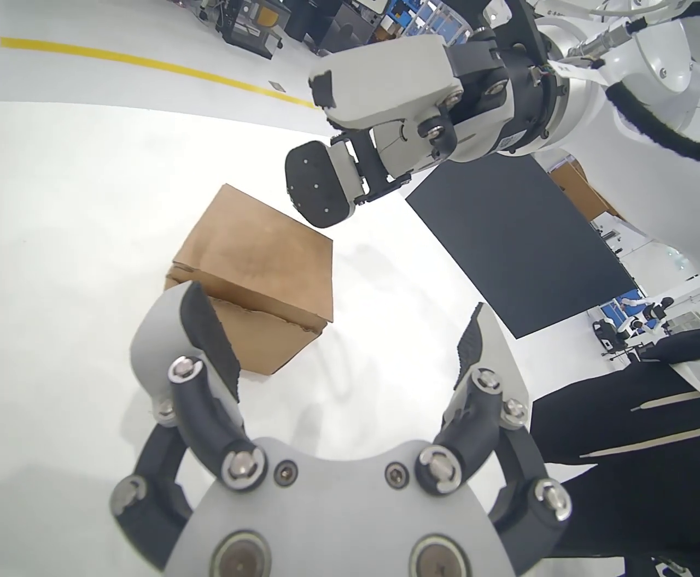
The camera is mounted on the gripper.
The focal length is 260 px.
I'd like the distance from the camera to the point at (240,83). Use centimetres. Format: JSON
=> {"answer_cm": 182.2}
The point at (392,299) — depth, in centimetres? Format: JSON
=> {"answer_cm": 34.2}
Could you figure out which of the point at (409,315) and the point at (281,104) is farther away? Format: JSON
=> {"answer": "point at (281,104)"}
